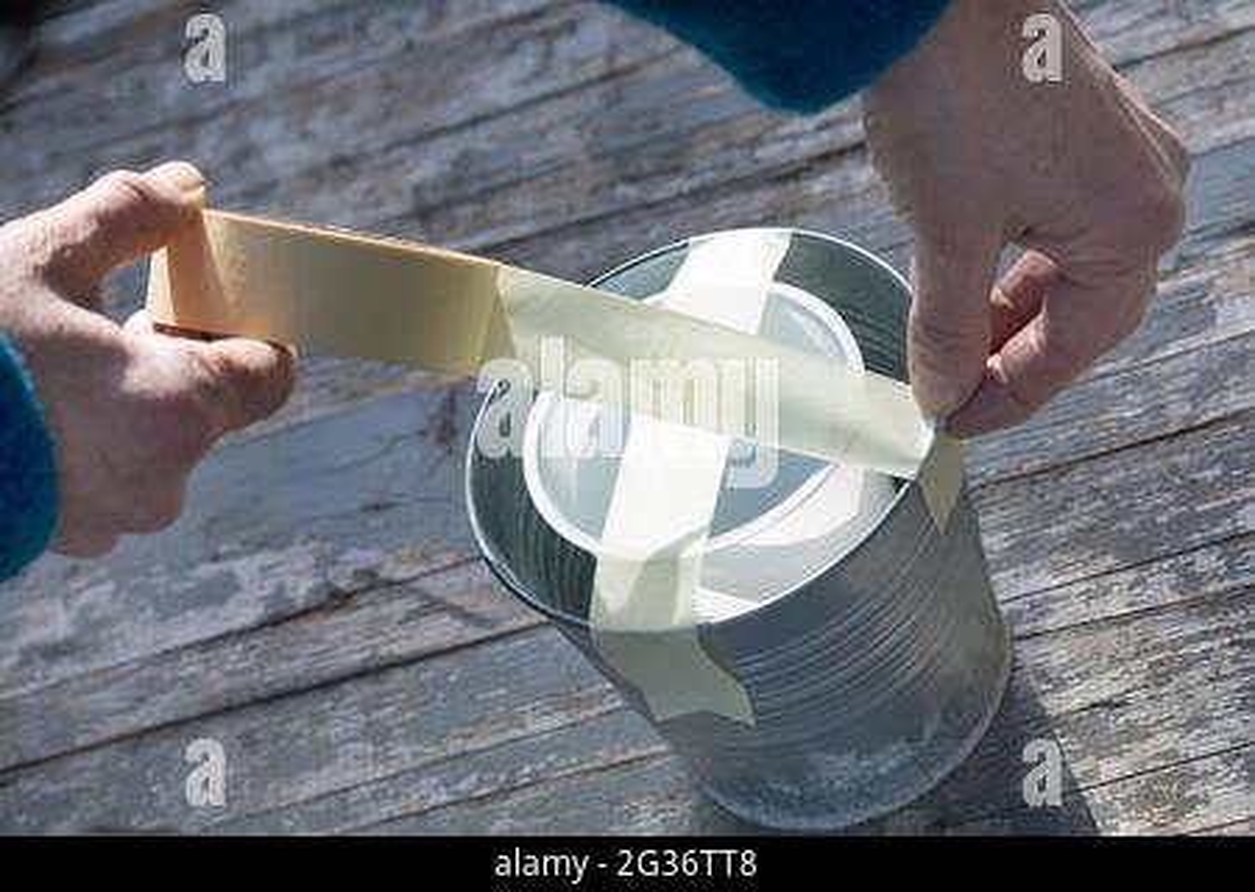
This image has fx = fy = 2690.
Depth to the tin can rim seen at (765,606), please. Around 76.9 centimetres
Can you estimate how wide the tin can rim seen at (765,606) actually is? Around 15.2 centimetres
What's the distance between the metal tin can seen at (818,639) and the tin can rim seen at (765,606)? Around 3.6 centimetres
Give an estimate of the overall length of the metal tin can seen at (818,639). Around 19.4 centimetres
